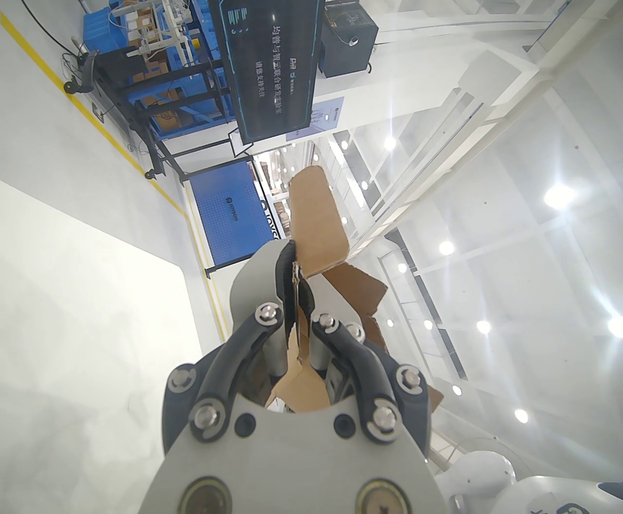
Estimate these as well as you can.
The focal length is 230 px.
**width of the blue panel seen at 224,214? (in feet)**
3

**When you look at this picture and think about how far things are from the camera, which would you say is nearer, the dark display screen seen at 268,67 or the blue panel seen at 224,214?**
dark display screen

